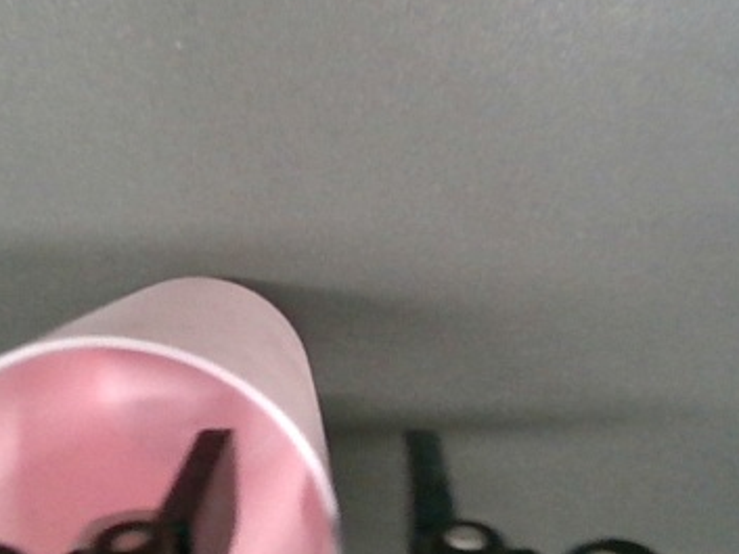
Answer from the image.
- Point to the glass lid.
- I'd need a view that shows the glass lid, and this one doesn't.
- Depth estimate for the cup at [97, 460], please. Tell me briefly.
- The depth of the cup at [97, 460] is 8 in.
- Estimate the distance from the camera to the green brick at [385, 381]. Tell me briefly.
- I can't find the green brick in this picture.
